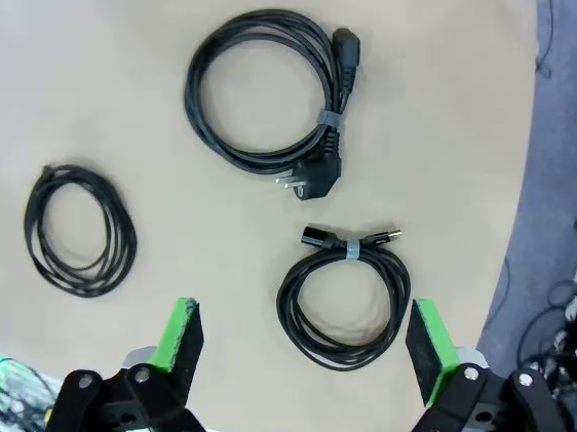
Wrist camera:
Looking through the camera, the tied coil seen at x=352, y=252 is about 13.2 in away.
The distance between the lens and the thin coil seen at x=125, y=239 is 14.7 in.
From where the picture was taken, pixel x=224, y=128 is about 13.5 in away.
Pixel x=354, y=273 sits 14.3 in from the camera.
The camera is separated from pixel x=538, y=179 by 44.8 in.
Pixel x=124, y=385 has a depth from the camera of 3.5 in.
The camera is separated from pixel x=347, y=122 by 13.0 in.
